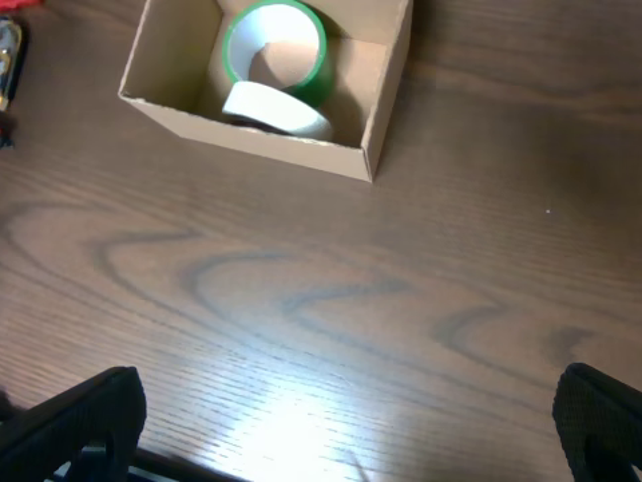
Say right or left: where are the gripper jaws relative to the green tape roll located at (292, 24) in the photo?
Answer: Right.
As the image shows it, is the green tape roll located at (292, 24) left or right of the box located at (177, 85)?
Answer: Right.
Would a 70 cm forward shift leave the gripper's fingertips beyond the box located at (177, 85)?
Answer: Yep.
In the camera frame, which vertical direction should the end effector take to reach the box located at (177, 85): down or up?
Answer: Up.
